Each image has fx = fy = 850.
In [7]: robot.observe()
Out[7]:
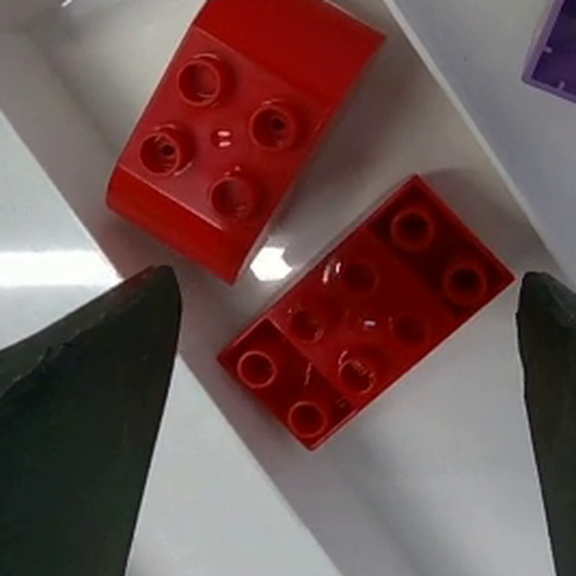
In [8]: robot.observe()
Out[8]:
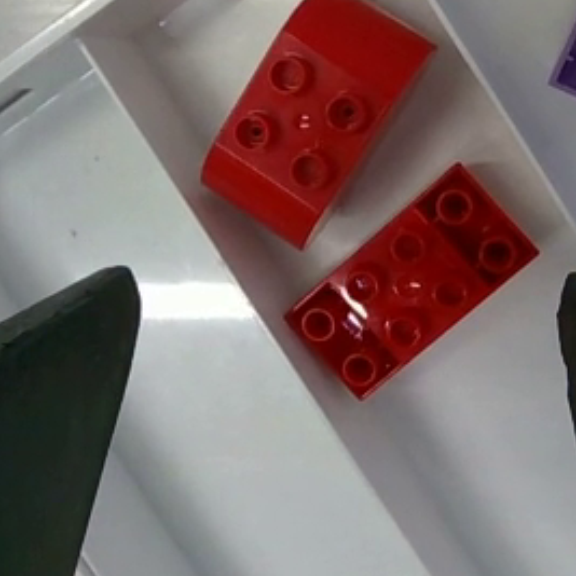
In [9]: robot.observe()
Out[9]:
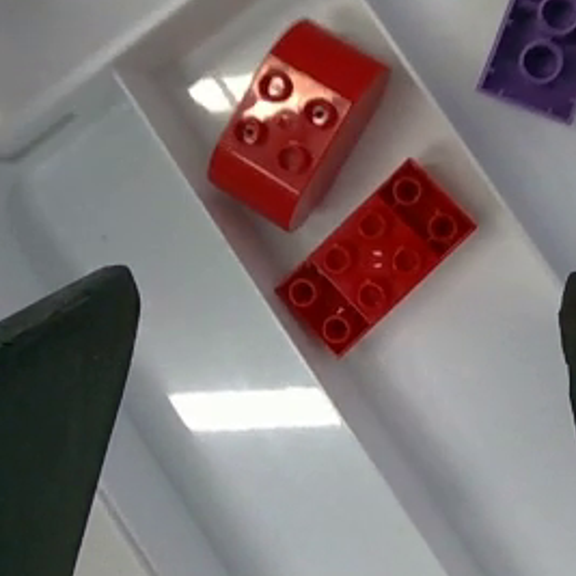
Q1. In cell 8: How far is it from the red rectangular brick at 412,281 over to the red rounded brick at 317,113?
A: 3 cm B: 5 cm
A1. B

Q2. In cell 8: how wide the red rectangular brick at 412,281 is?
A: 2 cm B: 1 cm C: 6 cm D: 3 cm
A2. D

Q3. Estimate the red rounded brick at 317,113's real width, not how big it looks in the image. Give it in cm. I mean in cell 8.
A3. 3 cm

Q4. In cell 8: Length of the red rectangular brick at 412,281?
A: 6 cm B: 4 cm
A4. A

